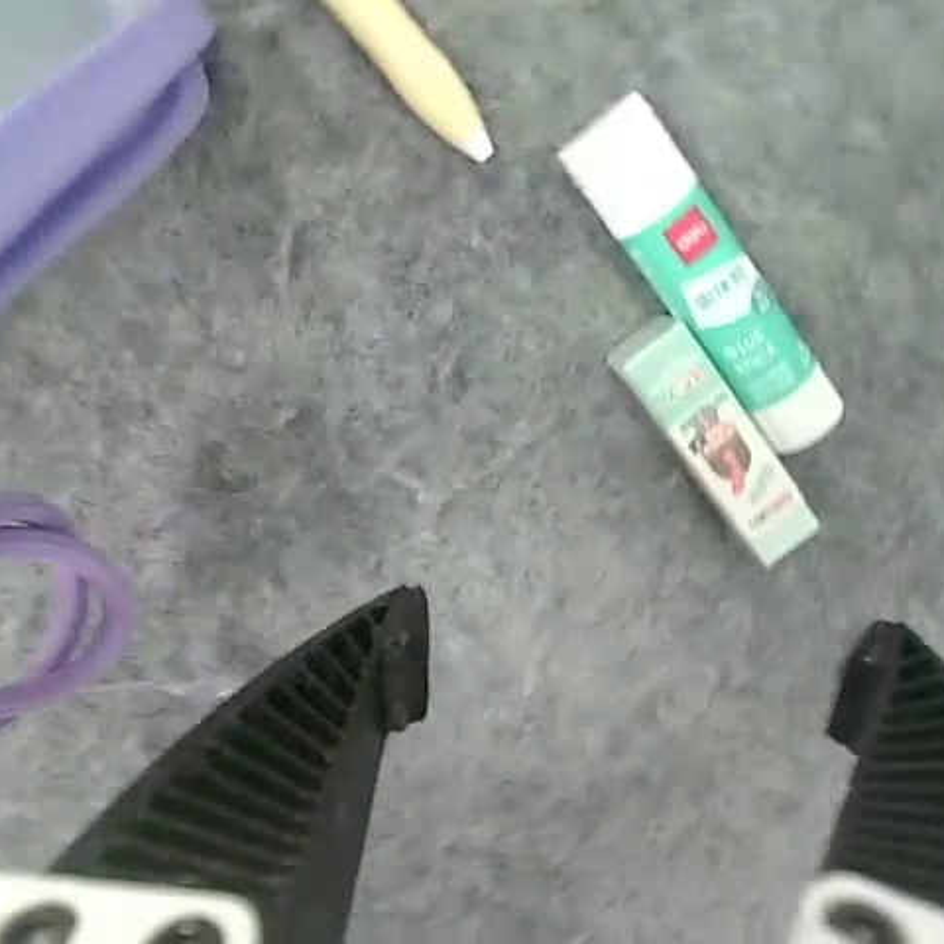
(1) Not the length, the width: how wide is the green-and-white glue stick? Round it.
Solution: About 2 cm.
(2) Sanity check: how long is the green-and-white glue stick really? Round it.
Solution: About 8 cm.
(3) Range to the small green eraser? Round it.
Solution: About 19 cm.
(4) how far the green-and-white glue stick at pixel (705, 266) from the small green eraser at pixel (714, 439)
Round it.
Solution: About 4 cm.
